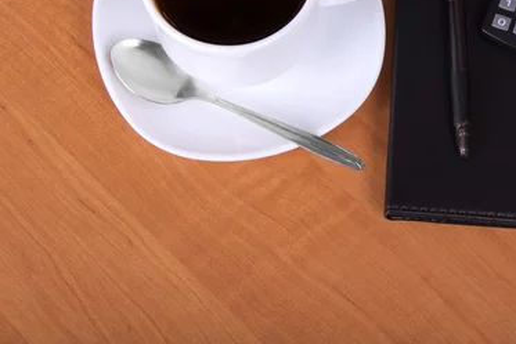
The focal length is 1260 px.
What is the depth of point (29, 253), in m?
0.676
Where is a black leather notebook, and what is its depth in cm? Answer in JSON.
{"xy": [511, 91], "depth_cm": 69.1}
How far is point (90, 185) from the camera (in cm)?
68.3
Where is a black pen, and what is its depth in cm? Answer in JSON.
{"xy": [458, 26], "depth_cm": 69.2}
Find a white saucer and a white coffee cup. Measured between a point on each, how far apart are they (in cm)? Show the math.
White saucer: at (278, 97), depth ≈ 67.0 cm
White coffee cup: at (274, 46), depth ≈ 61.5 cm
Difference in the image plane ≈ 2.7 cm
Depth difference = 67.0 − 61.5 = 5.5 cm
Total distance = √(difference in the image plane² + depth difference²) = √(2.7² + 5.5²) = 6.1 cm
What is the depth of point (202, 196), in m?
0.684
